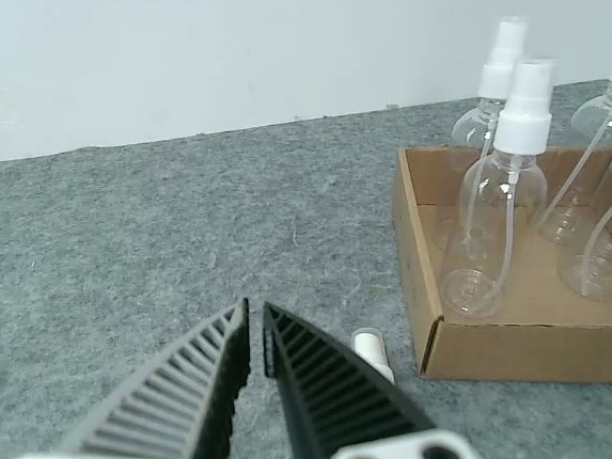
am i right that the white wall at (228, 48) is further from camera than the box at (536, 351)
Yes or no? yes
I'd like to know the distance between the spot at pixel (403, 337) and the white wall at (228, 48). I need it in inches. about 10.8 in
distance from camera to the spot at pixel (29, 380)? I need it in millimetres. about 250 mm
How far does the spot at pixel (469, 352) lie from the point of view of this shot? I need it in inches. about 8.7 in
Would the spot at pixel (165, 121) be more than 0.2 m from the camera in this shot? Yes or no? yes
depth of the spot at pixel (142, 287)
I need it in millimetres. about 294 mm
